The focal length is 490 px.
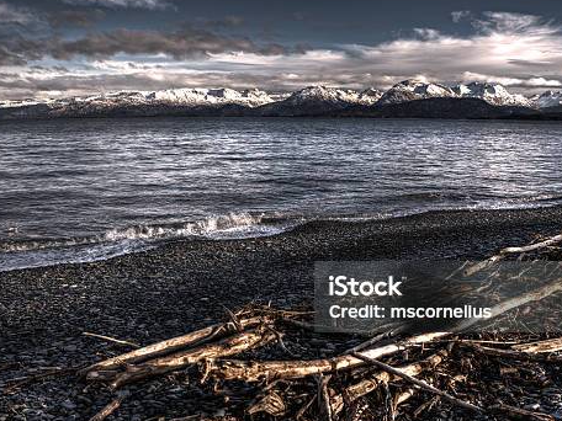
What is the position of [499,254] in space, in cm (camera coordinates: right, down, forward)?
(583, 117, 1355)

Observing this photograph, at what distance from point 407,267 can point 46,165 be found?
160 feet

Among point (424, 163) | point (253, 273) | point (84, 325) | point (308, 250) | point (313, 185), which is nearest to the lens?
point (84, 325)

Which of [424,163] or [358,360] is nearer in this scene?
[358,360]

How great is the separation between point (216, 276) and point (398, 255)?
296 inches

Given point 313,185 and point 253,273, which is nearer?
point 253,273

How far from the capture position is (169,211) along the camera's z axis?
2963 centimetres

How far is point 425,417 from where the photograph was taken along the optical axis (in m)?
7.64

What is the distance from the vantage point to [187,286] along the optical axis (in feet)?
50.0

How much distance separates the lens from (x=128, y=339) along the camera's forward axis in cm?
1101

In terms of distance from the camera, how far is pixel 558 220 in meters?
27.2

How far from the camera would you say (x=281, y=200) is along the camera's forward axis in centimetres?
3409

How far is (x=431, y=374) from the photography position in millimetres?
8613

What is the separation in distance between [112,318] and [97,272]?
16.5ft

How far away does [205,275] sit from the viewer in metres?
16.6

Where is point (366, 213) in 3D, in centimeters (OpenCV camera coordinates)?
(508, 19, 2972)

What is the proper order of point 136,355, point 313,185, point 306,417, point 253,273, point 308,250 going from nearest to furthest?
point 306,417, point 136,355, point 253,273, point 308,250, point 313,185

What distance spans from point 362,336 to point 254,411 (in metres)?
4.01

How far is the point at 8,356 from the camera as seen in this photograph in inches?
398

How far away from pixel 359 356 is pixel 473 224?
19.5m

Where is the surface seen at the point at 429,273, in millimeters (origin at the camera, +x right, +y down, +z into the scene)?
(4123, 1775, 13991)

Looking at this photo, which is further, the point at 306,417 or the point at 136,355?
the point at 136,355

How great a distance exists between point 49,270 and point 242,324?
10.6 metres
